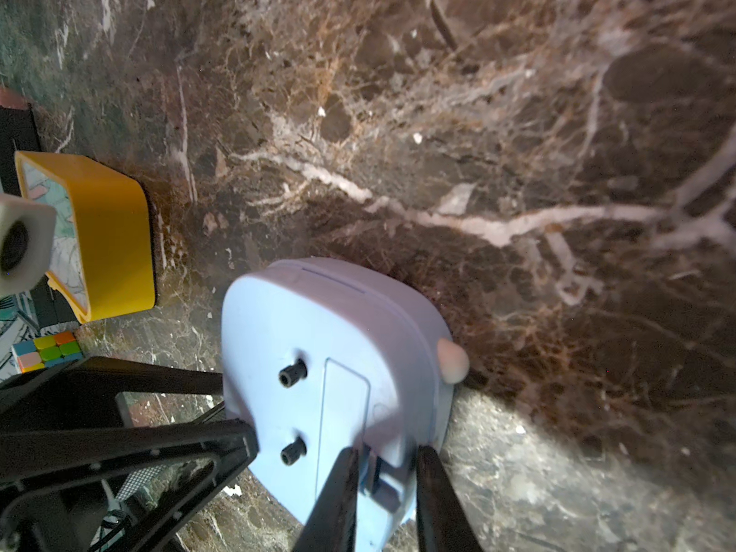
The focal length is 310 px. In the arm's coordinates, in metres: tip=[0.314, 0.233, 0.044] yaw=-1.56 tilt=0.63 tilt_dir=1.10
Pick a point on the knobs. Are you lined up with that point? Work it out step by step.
Knobs: at (292, 372)
Going straight down, the gripper lands at: (386, 460)
Error right in the image ~ -0.029 m
Error up in the image ~ 0.023 m
Image right, in the arm's axes = (cos(yaw), sin(yaw)) = (cos(-1.56), sin(-1.56)) = (0.011, -1.000)
Image up, in the arm's axes = (-sin(yaw), cos(yaw)) = (1.000, 0.011)
Move = error right * image right + error up * image up = -0.029 * (0.011, -1.000) + 0.023 * (1.000, 0.011) = (0.023, 0.029) m
Goal = tip + move = (0.314, 0.233) + (0.023, 0.029) = (0.337, 0.262) m
Length of the move = sqrt(0.023**2 + 0.029**2) = 0.037 m
Lined up (within 0.02 m)? 0.037 >= 0.02, so no
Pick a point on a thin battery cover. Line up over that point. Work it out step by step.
Thin battery cover: at (344, 405)
Going straight down, the gripper lands at: (386, 460)
Error right in the image ~ -0.013 m
Error up in the image ~ 0.015 m
Image right, in the arm's axes = (cos(yaw), sin(yaw)) = (cos(-1.56), sin(-1.56)) = (0.011, -1.000)
Image up, in the arm's axes = (-sin(yaw), cos(yaw)) = (1.000, 0.011)
Move = error right * image right + error up * image up = -0.013 * (0.011, -1.000) + 0.015 * (1.000, 0.011) = (0.015, 0.013) m
Goal = tip + move = (0.314, 0.233) + (0.015, 0.013) = (0.329, 0.246) m
Length of the move = sqrt(0.015**2 + 0.013**2) = 0.01985 m
Lined up before the move (within 0.02 m)? 0.01985 < 0.02, so yes
